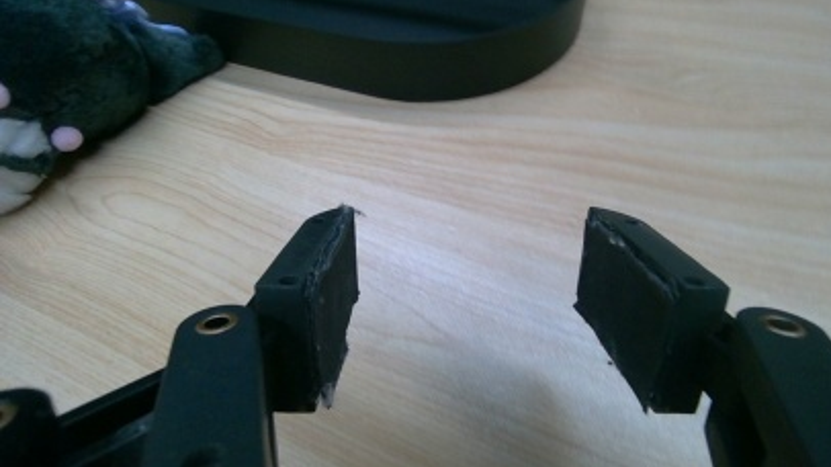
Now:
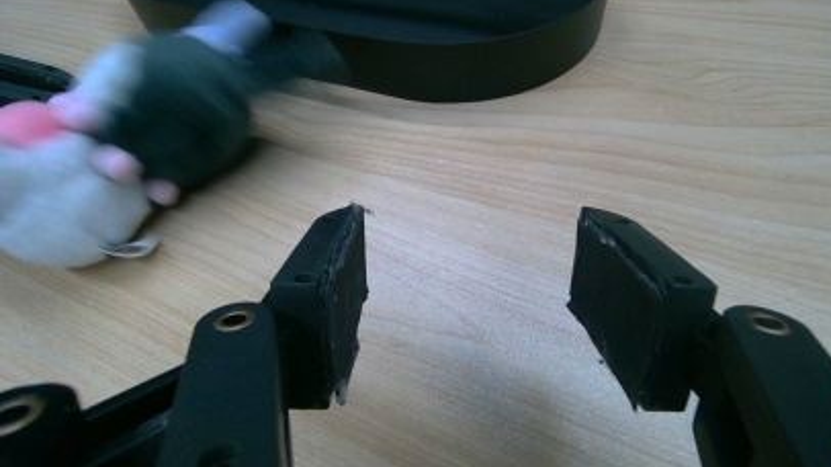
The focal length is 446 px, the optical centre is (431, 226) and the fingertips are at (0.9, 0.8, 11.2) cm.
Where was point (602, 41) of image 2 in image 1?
[581, 41]
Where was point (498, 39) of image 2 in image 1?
[474, 38]
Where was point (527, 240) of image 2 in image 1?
[500, 244]
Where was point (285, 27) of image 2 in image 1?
[265, 25]
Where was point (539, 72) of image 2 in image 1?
[517, 71]
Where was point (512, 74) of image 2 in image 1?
[491, 73]
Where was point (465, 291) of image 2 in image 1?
[436, 297]
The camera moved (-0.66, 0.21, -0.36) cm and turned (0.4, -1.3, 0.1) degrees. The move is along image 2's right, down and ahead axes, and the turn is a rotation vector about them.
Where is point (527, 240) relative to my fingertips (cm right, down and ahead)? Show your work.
Same point in image 1: (500, 244)
Lens distortion: small
With the camera's turn undone = (500, 244) rotated by (-0.4, 1.3, -0.1) degrees = (510, 247)
Parallax in x = 510 − 527 = -17 px
Pixels from centre = 510 − 431 = 79 px
Depth = (focal length × move right − pixels from centre × move ahead) / parallax = (446 × (-0.66) − 79 × (-0.36)) / (-17) = (-294.36 − (-28.44)) / (-17) = -265.92 / (-17) = 15.6 cm
Right of the camera = (x − centre x) × depth / focal length = (527 − 431) × 15.6 / 446 = 3.4 cm
Down from the camera = (y − centre y) × depth / focal length = (240 − 226) × 15.6 / 446 = 0.5 cm
Offset = (right, down, depth) − fingertips = (3.4, 0.5, 15.6) − (0.9, 0.8, 11.2) = (2.5, -0.3, 4.4) cm
Between the fingers? no
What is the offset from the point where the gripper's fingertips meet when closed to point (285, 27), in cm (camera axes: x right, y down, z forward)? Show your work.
Same point in image 1: (265, 25)
Lens distortion: small
With the camera's turn undone = (265, 25) rotated by (-0.4, 1.3, -0.1) degrees = (277, 31)
Parallax in x = 277 − 285 = -8 px, too small to triangulate
Depth ≈ 20.1 cm
Right of the camera = (x − centre x) × depth / focal length = (285 − 431) × 20.1 / 446 = -6.6 cm
Down from the camera = (y − centre y) × depth / focal length = (27 − 226) × 20.1 / 446 = -9.0 cm
Offset = (right, down, depth) − fingertips = (-6.6, -9.0, 20.1) − (0.9, 0.8, 11.2) = (-7.5, -9.8, 8.9) cm
Between the fingers? no
